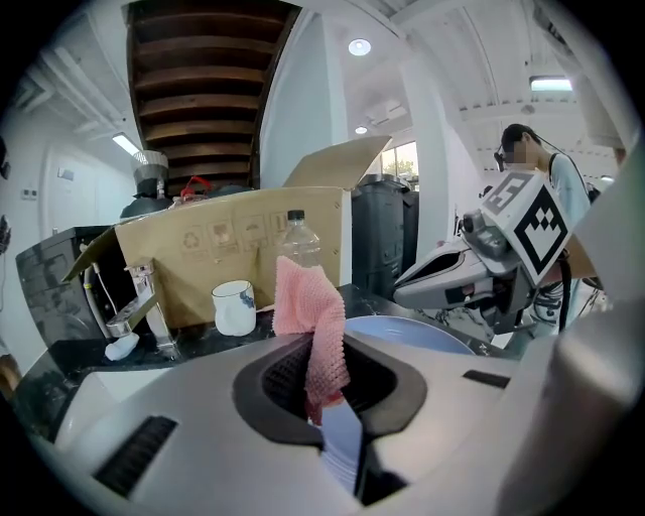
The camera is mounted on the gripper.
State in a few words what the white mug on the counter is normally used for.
Holding drinks
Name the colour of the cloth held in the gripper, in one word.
Pink
Depth reading at the cloth at (310, 324) (millimeters)?
97
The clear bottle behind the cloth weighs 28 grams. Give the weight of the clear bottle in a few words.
28 grams
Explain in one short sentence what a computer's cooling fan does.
It moves air to carry heat away from the computer's components.
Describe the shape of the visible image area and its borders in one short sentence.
The view is a wide fisheye image with dark, rounded corners.
Estimate the camera's range to the spot at (417, 334). Answer in millimeters.
219
